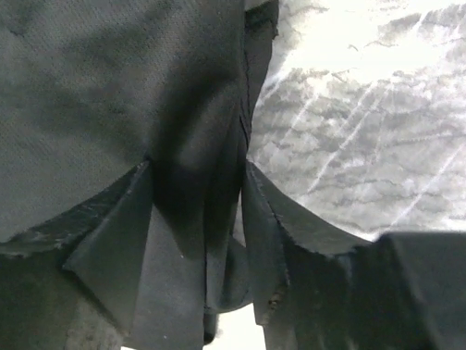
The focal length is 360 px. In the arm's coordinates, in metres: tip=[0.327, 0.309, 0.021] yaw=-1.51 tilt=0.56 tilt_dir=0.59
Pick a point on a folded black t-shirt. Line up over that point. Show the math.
Folded black t-shirt: pixel (72, 26)
Going straight down, the gripper lands at: (196, 171)
Error right in the image ≈ -0.046 m
Error up in the image ≈ 0.057 m
Image right, in the arm's axes = (cos(yaw), sin(yaw)) = (cos(-1.51), sin(-1.51)) = (0.061, -0.998)
Image up, in the arm's axes = (-sin(yaw), cos(yaw)) = (0.998, 0.061)
Move = error right * image right + error up * image up = -0.046 * (0.061, -0.998) + 0.057 * (0.998, 0.061) = (0.054, 0.049) m
Goal = tip + move = (0.327, 0.309) + (0.054, 0.049) = (0.381, 0.358) m
Distance to move = sqrt(0.054^2 + 0.049^2) = 0.073 m
Already lined up (within 0.02 m)? 0.073 >= 0.02, so no
